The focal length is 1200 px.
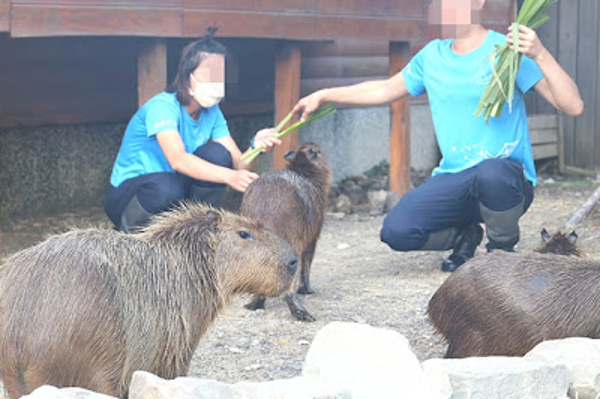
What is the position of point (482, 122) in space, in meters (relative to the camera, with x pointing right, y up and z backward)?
(0.88, 0.37, -5.77)

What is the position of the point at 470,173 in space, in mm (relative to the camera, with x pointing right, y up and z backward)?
(822, 127, -5782)

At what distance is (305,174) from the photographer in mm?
5663

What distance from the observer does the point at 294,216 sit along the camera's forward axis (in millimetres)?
5294

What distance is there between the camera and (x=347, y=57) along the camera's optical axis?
9.73 metres

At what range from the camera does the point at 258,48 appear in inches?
350

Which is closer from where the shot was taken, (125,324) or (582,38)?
(125,324)

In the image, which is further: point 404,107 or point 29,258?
point 404,107

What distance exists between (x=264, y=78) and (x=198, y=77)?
145 inches

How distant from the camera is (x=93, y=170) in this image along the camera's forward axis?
791 centimetres

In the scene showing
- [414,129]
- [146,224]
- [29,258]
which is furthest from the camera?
[414,129]

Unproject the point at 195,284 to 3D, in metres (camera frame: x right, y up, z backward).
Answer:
(-0.33, -0.27, -3.85)

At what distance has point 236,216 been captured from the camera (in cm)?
405

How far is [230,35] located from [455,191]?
75.2 inches

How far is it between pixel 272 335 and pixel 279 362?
16.3 inches

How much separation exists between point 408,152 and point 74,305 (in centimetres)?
551

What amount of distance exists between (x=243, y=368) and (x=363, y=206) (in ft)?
13.7

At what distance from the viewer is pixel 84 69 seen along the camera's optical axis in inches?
305

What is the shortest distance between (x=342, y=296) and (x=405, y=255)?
1095 mm

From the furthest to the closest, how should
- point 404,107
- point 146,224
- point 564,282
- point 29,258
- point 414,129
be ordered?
point 414,129, point 404,107, point 146,224, point 564,282, point 29,258

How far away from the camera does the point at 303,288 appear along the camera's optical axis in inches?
222

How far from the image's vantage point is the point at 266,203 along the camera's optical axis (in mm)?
5262
